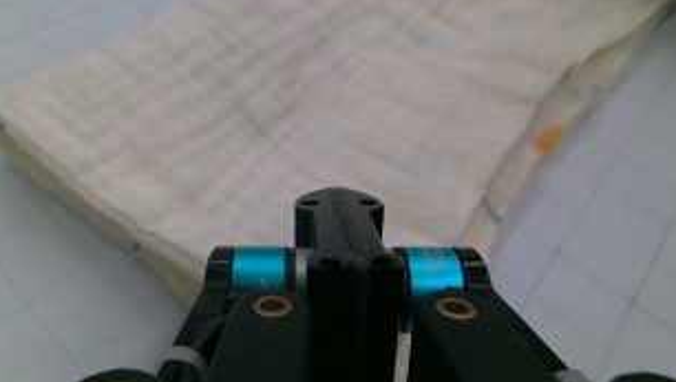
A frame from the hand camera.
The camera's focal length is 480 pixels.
Is the gap between the camera and point [493, 197] smaller than 300 millimetres? (Y/N)
=> Y
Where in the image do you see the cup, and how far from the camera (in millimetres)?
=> I don't see the cup anywhere in the frame.
Now determine: the folded cream cloth located at [339, 85] or point [85, 206], which is farther from the camera?
=> The folded cream cloth located at [339, 85] sits farther back.
How far from the camera would you say point [396, 47] is?
=> Roughly 212 millimetres.
